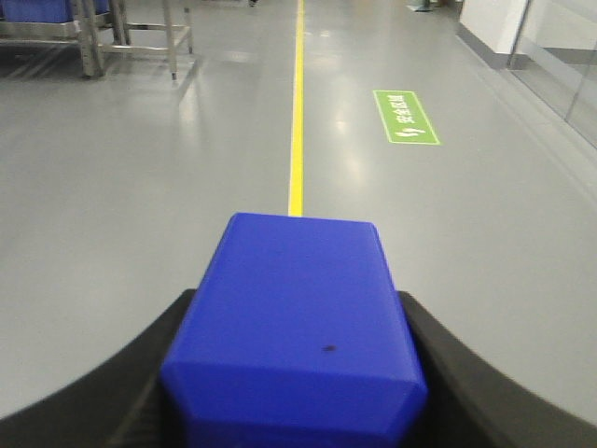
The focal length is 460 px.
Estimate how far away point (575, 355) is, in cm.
133.6
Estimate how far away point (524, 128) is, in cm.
266.9
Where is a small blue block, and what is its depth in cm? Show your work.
Position in the image: (293, 355)
Edge pixels: (179, 330), (408, 330)
Size in the image = 408 − 179 = 229 px
Actual size ≈ 4.6 cm
Depth = focal length × actual size / size in the image = 460 × 4.6 / 229 = 9.2 cm
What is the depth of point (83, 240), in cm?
165.7
